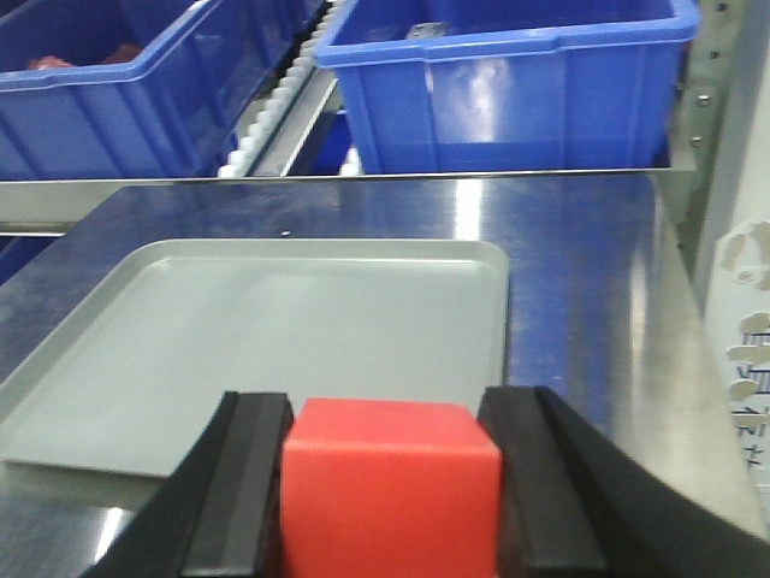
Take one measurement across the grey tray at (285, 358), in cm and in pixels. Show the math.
True size ≈ 35.5 cm
Endpoints: (27, 358), (502, 358)
Apparent size = 502 - 27 = 475 px
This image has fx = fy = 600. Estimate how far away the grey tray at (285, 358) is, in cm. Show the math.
Distance from the camera = focal length × true size / apparent size = 600 × 35.5 / 475 = 44.8 cm
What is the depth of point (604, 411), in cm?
36.3
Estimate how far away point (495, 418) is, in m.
0.098
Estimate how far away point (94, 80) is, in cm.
62.3
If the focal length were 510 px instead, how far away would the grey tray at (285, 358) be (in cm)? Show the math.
Distance from the camera = focal length × true size / apparent size = 510 × 35.5 / 475 = 38.1 cm
